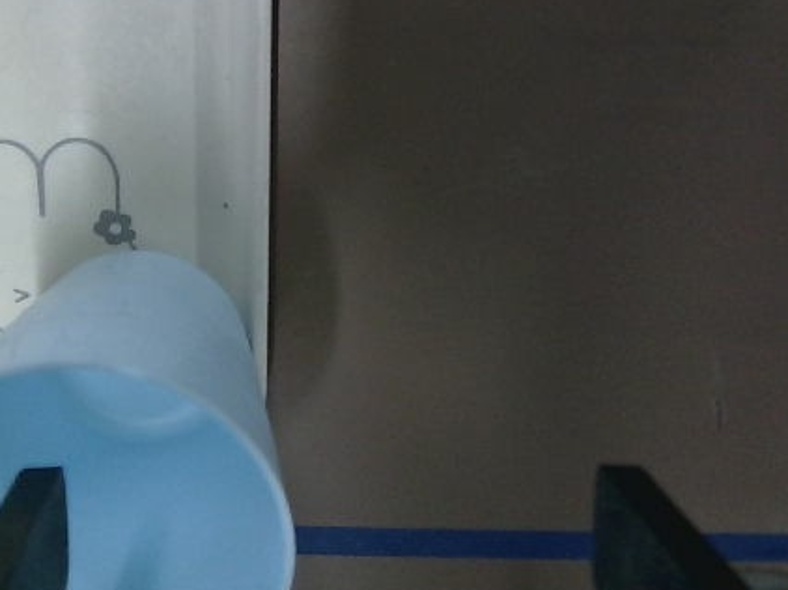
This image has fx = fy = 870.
**What translation of the gripper, in its own frame, lands the fingertips on the pale blue cup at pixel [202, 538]? No need to be exact.**
0.03 metres to the left, then 0.03 metres down, then 0.03 metres forward

